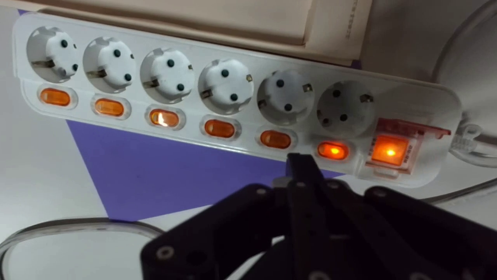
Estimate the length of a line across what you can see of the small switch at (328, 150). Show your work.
Real size ~ 2.4 cm
Opposite edges: (317, 149), (349, 152)
Size in pixels = sqrt((349 - 317)**2 + (152 - 149)**2) = 32 px
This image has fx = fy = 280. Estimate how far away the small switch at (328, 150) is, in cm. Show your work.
Depth = focal length * real size / size in pixels = 280 * 2.4 / 32 = 21.0 cm
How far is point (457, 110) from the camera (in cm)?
19.6
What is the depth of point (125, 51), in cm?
21.8
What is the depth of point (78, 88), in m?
0.215
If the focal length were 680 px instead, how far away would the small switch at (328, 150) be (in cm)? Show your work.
Depth = focal length * real size / size in pixels = 680 * 2.4 / 32 = 51.0 cm
